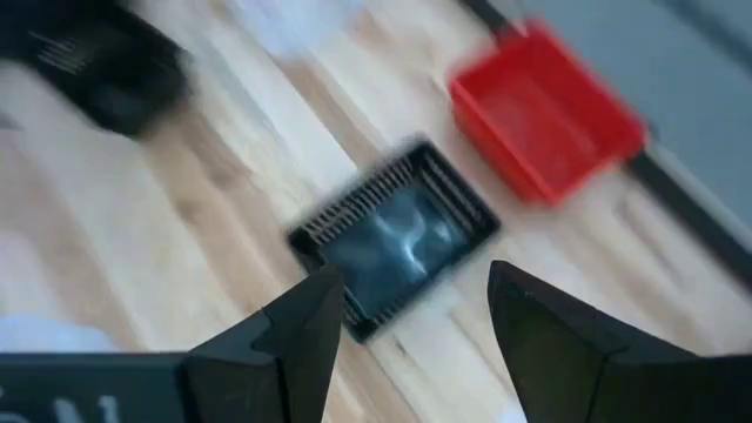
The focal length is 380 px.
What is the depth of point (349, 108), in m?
0.425
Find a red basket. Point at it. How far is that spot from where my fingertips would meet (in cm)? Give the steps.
Where the fingertips would meet: at (415, 278), depth: about 10.9 cm
Red basket: at (549, 127), depth: about 41.2 cm
Forward = object depth - fingertip depth = 41.2 - 10.9 = 30.3 cm
Right of the fingertips: about 17.5 cm
Down from the fingertips: about -11.2 cm
Total distance = sqrt(forward^2 + right^2 + down^2) = sqrt(30.3^2 + 17.5^2 + (-11.2)^2) = 36.7 cm
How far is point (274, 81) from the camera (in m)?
0.434
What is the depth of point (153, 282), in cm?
36.7
